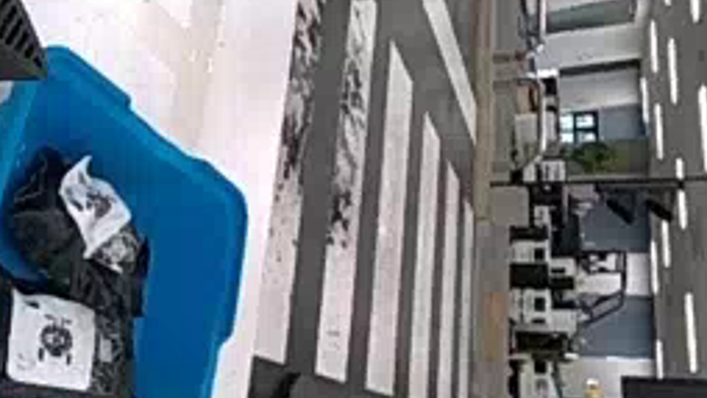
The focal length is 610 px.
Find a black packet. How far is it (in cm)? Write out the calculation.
Location: (101, 282)
Endpoints: (23, 187), (143, 308)
Apparent span = √((143 − 23)² + (308 − 187)²) = 170 px
Physical span ≈ 11.7 cm
Distance = focal length × physical span / apparent span = 610 × 11.7 / 170 = 42.0 cm
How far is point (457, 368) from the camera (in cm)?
580.0
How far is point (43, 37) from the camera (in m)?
0.422
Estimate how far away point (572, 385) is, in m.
10.468
